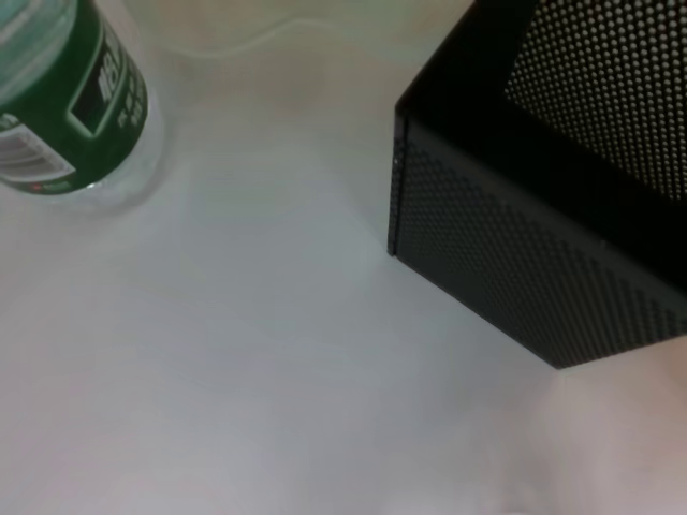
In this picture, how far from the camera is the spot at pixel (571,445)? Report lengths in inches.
About 8.4in.
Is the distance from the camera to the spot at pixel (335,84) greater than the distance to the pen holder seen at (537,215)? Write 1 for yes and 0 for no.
1
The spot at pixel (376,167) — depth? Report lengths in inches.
About 9.5in.
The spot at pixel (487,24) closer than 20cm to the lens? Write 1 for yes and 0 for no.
1
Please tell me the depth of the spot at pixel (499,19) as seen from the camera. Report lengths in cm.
About 14.2cm.
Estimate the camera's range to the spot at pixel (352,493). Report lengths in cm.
About 21.2cm.
